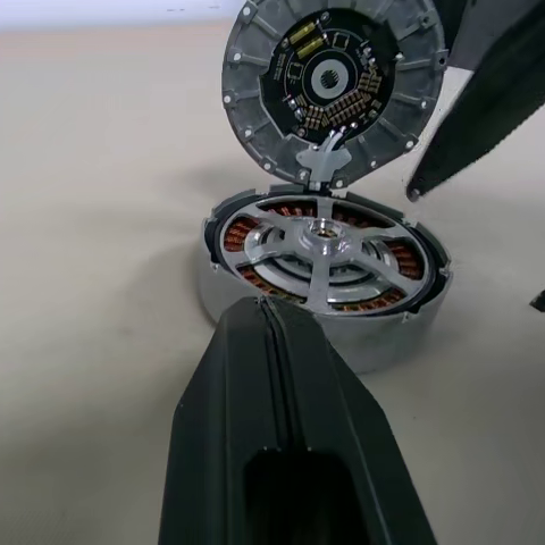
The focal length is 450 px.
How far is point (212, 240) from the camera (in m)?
0.169
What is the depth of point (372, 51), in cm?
16.3
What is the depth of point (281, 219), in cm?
17.8
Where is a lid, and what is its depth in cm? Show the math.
Pixel: (330, 82)
Edges: (223, 95), (438, 95)
Apparent span = 438 - 223 = 215 px
True span: about 8.1 cm
Distance from the camera = focal length * true span / apparent span = 450 * 8.1 / 215 = 17.0 cm
